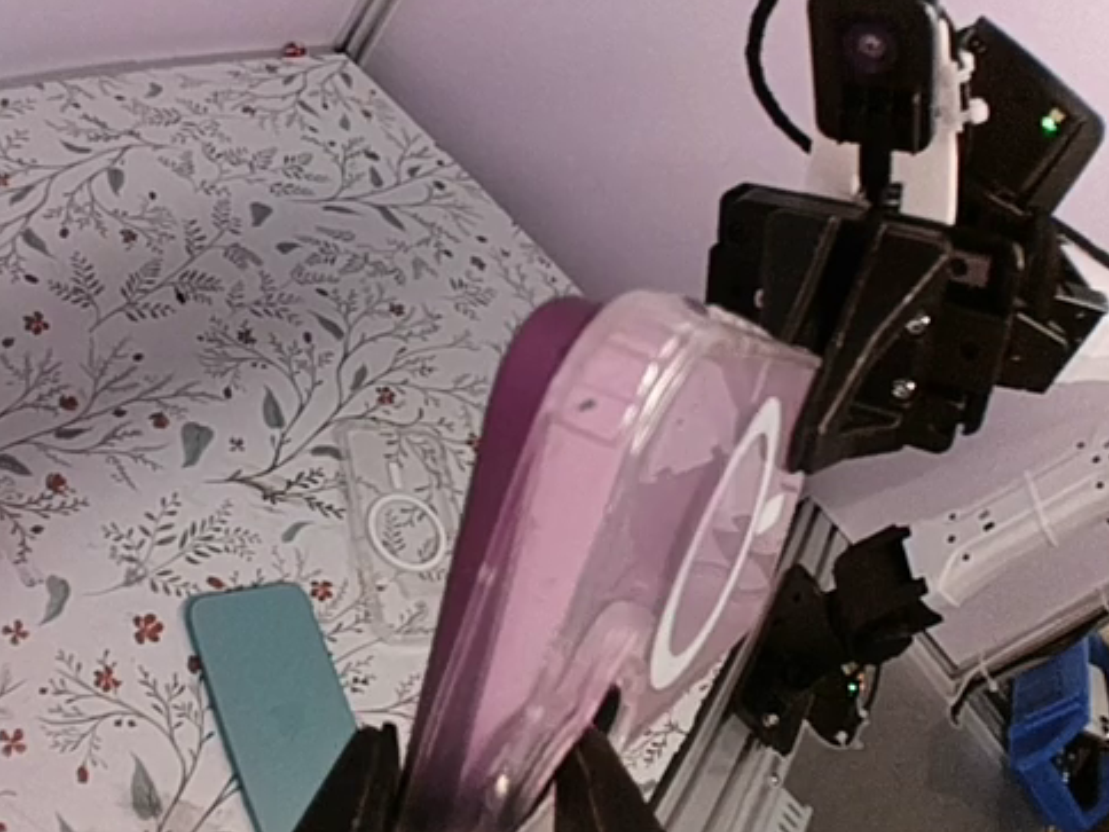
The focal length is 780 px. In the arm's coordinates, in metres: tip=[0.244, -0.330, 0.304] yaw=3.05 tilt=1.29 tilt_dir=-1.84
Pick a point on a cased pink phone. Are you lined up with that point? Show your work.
Cased pink phone: at (645, 370)
Where the gripper would land if lowered straight down: (478, 760)
Gap right in the picture ~ -0.011 m, after correcting for the viewing angle (in raw pixels, the point is right of the landing spot)
Gap up in the picture ~ 0.025 m
Picture right, in the arm's axes = (cos(yaw), sin(yaw)) = (cos(3.05), sin(3.05)) = (-0.996, 0.091)
Picture up, in the arm's axes = (-sin(yaw), cos(yaw)) = (-0.091, -0.996)
Move = gap right * picture right + gap up * picture up = -0.011 * (-0.996, 0.091) + 0.025 * (-0.091, -0.996) = (0.009, -0.026) m
Target = tip + move = (0.244, -0.330) + (0.009, -0.026) = (0.253, -0.356) m
Distance to move = sqrt(0.009**2 + (-0.026)**2) = 0.028 m
Lined up (within 0.02 m)? 0.028 >= 0.02, so no
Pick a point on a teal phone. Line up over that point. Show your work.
Teal phone: at (287, 725)
Where the gripper would land if lowered straight down: (478, 760)
Gap right in the picture ~ 0.063 m, after correcting for the viewing angle (in raw pixels, the point is left of the landing spot)
Gap up in the picture ~ 0.097 m
Picture right, in the arm's axes = (cos(yaw), sin(yaw)) = (cos(3.05), sin(3.05)) = (-0.996, 0.091)
Picture up, in the arm's axes = (-sin(yaw), cos(yaw)) = (-0.091, -0.996)
Move = gap right * picture right + gap up * picture up = 0.063 * (-0.996, 0.091) + 0.097 * (-0.091, -0.996) = (-0.072, -0.091) m
Target = tip + move = (0.244, -0.330) + (-0.072, -0.091) = (0.172, -0.421) m
Distance to move = sqrt((-0.072)**2 + (-0.091)**2) = 0.116 m
Lined up before the move (within 0.02 m)? 0.116 >= 0.02, so no
